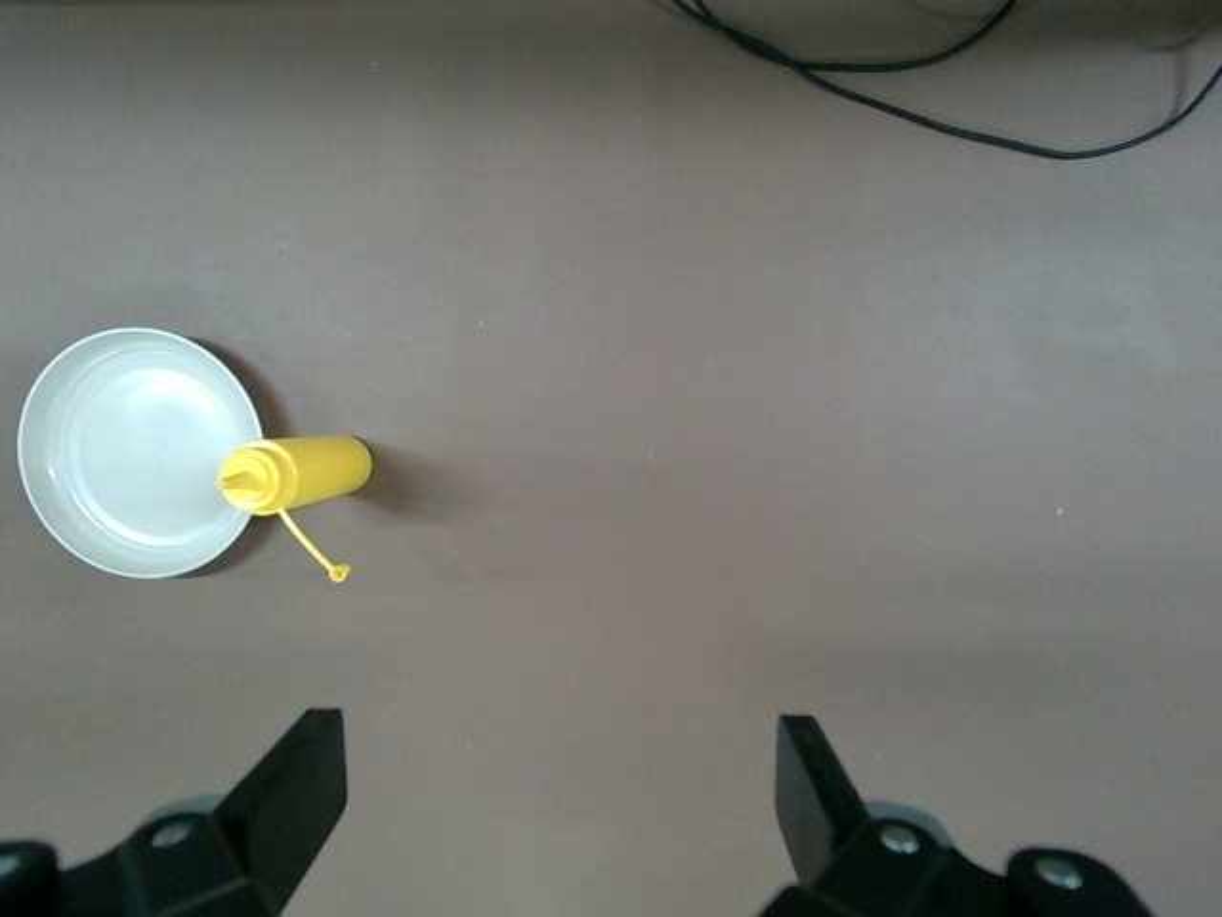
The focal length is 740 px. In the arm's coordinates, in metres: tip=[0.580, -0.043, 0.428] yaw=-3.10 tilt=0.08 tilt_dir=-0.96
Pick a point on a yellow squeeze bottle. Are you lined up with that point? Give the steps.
Yellow squeeze bottle: at (298, 470)
Going straight down, the gripper lands at: (621, 511)
Gap right in the image ≈ -0.200 m
Gap up in the image ≈ 0.042 m
Image right, in the arm's axes = (cos(yaw), sin(yaw)) = (cos(-3.10), sin(-3.10)) = (-0.999, -0.042)
Image up, in the arm's axes = (-sin(yaw), cos(yaw)) = (0.042, -0.999)
Move = gap right * image right + gap up * image up = -0.200 * (-0.999, -0.042) + 0.042 * (0.042, -0.999) = (0.202, -0.034) m
New position = tip + move = (0.580, -0.043) + (0.202, -0.034) = (0.782, -0.077) m
Distance to move = sqrt(0.202^2 + (-0.034)^2) = 0.205 m
Lined up (within 0.02 m)? 0.205 >= 0.02, so no
